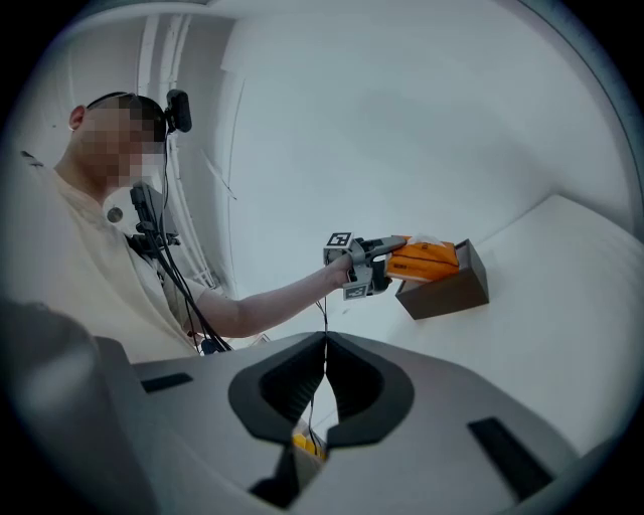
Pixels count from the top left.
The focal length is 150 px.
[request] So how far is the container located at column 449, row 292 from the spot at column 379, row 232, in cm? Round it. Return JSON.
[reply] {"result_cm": 40}
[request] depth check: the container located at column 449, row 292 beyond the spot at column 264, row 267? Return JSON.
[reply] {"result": false}
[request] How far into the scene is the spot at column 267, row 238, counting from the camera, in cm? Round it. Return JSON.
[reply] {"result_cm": 131}
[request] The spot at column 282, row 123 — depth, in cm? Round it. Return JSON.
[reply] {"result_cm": 63}
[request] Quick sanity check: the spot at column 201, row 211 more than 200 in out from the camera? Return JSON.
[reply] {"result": false}
